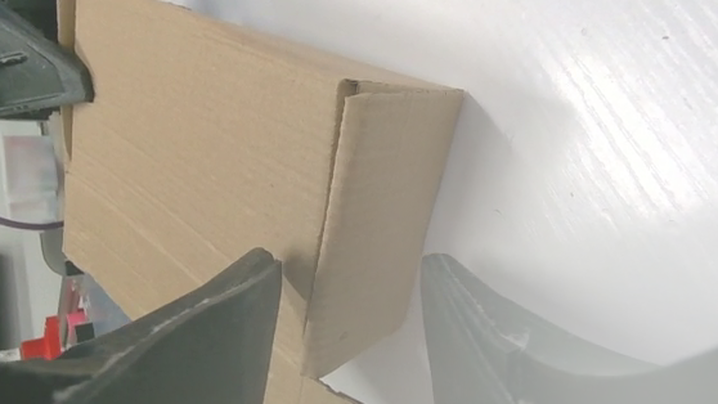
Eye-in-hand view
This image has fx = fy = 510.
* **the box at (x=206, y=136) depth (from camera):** 6.7 inches.
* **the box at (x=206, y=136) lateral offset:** 1.9 inches to the left.
